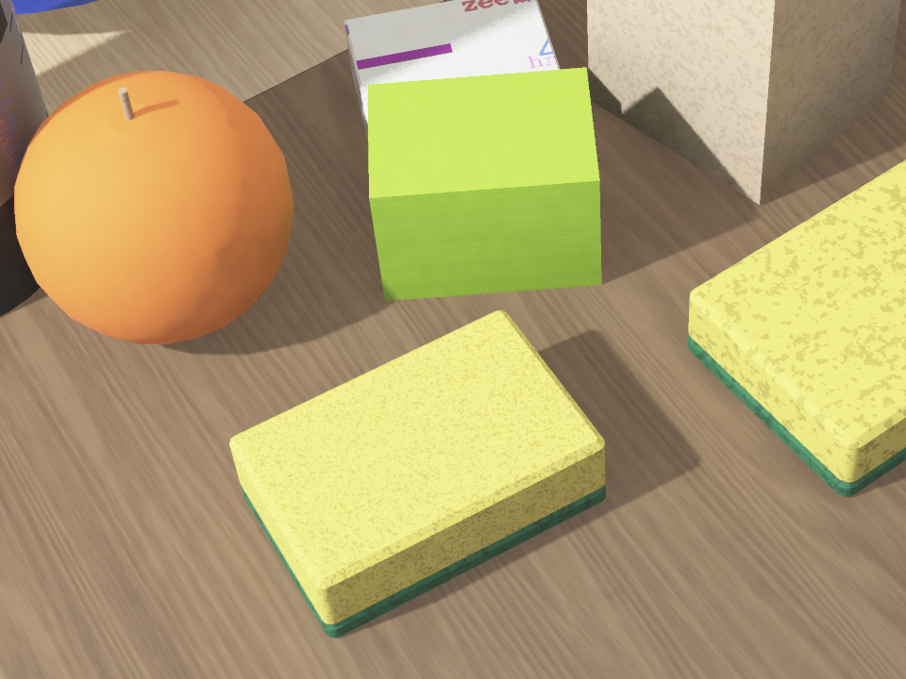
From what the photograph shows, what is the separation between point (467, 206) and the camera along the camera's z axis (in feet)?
1.83

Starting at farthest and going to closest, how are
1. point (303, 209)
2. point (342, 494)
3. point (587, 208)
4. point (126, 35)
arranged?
point (126, 35)
point (303, 209)
point (587, 208)
point (342, 494)

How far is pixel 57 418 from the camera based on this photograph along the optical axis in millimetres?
572

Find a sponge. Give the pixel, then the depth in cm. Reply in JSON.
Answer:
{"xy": [419, 471], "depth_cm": 51.7}

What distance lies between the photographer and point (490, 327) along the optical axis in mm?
546

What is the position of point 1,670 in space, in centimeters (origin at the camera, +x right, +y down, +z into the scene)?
(-12.0, 8.8, 52.1)

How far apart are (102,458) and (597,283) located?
0.509 feet

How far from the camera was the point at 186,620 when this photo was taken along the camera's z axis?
0.53 metres

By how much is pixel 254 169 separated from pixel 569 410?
112 millimetres

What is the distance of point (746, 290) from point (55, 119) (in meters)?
0.20

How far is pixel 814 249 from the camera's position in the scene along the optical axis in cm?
55.8

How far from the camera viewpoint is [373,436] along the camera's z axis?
525 mm

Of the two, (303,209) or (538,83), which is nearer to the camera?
(538,83)

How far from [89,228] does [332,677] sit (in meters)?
0.14

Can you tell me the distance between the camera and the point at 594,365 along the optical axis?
22.44 inches

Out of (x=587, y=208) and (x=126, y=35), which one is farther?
(x=126, y=35)

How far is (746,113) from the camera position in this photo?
0.58 m

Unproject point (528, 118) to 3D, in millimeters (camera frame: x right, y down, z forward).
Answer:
(22, -64, 571)
